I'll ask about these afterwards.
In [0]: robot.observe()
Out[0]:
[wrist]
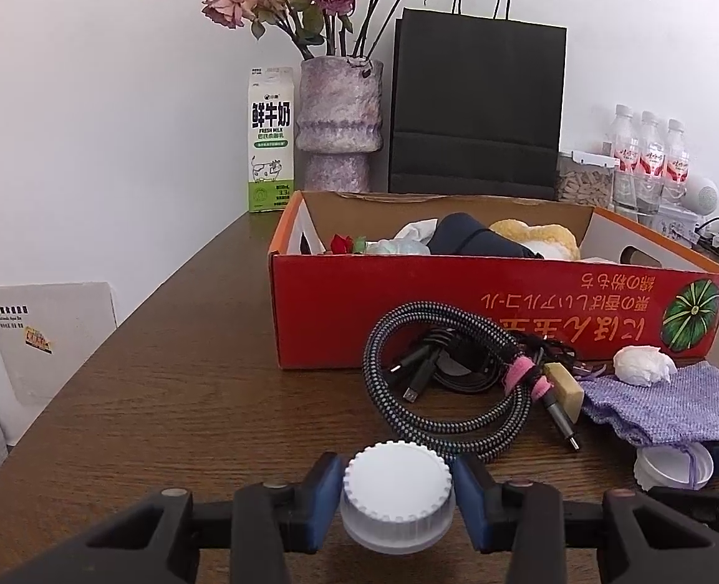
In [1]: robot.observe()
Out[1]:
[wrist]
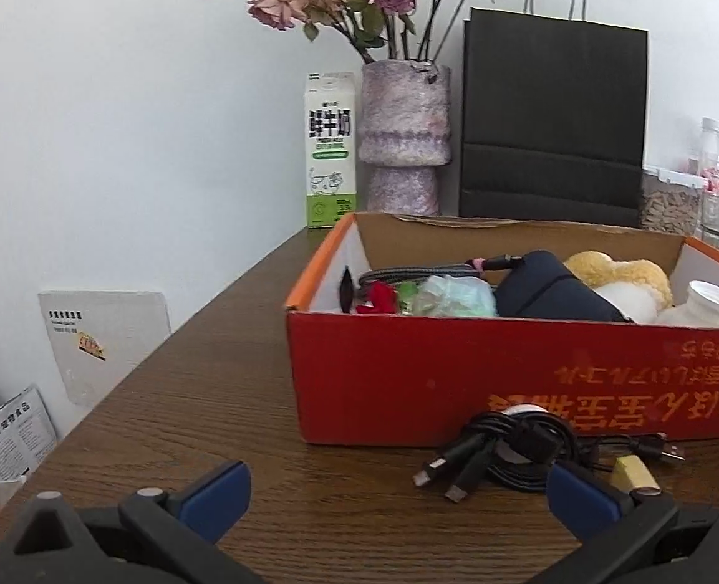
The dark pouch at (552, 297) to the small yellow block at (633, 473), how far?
Around 11.3 cm, point to point.

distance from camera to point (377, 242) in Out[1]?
The depth is 41.0 cm.

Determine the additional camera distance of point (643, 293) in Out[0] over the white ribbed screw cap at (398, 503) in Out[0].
13.5 cm farther.

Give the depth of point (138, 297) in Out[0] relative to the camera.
Looks like 89.6 cm.

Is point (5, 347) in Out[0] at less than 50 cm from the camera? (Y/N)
N.

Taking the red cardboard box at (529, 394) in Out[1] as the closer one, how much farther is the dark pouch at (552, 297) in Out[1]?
5.1 cm behind.

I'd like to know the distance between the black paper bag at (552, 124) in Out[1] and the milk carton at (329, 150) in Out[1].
Roughly 31.0 cm in a straight line.

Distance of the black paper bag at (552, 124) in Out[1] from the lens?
Roughly 56.0 cm.

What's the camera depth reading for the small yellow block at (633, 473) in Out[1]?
Roughly 15.8 cm.

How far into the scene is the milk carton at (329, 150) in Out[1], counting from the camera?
64.7 cm.

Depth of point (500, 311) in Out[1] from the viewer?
The depth is 28.6 cm.

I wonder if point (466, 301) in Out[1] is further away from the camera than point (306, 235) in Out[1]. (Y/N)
N.

